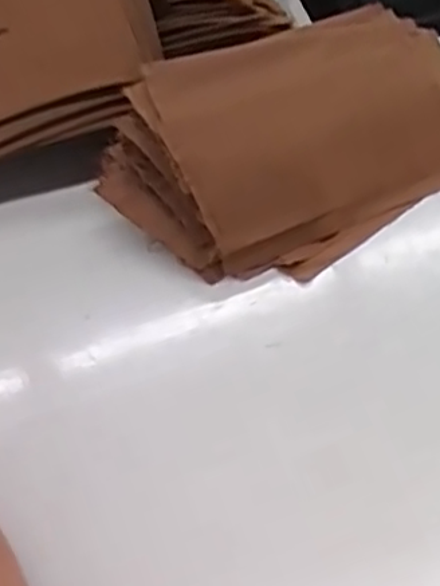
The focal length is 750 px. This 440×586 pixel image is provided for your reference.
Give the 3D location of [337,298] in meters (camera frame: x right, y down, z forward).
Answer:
(0.075, 0.004, 0.483)

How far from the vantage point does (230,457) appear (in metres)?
0.523

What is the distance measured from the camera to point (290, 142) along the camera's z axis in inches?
19.80

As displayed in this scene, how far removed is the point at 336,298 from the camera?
1.583ft

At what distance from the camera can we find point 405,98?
535 millimetres

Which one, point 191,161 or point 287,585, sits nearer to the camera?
point 191,161

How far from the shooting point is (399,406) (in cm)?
51.5

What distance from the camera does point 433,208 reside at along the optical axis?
1.717ft

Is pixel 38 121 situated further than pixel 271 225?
Yes

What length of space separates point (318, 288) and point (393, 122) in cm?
13.8

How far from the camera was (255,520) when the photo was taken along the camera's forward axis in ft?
1.750

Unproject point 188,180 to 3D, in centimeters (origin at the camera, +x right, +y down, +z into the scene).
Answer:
(-1.9, -6.9, 46.8)

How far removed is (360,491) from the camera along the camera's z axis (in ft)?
1.734

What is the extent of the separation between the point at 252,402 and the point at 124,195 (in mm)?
166

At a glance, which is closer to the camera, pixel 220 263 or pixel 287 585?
pixel 220 263

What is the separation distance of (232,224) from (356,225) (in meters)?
0.086

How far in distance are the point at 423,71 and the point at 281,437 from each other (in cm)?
27.7

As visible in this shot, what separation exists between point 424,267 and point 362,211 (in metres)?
0.056

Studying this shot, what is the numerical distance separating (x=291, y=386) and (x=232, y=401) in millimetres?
41

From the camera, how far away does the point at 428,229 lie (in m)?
0.516

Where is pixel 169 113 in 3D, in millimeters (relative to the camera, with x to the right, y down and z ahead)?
(-33, -116, 496)
